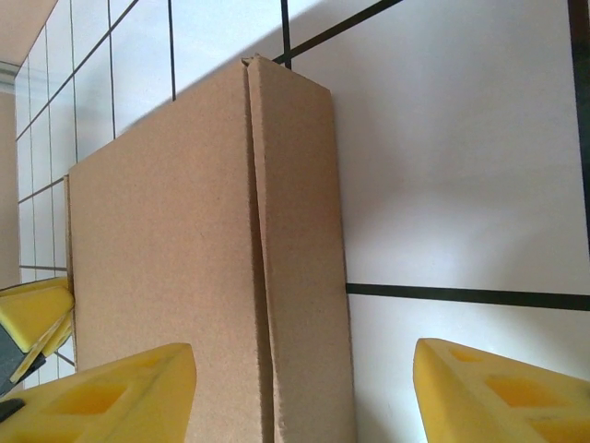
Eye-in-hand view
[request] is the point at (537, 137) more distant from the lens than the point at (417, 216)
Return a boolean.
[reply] False
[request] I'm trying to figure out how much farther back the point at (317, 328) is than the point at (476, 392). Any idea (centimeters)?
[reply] About 6.2 cm.
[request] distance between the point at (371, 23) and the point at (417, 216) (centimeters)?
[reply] About 7.2 cm.
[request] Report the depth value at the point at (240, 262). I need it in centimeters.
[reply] About 12.1 cm.
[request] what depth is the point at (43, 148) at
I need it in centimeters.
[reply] About 46.0 cm.
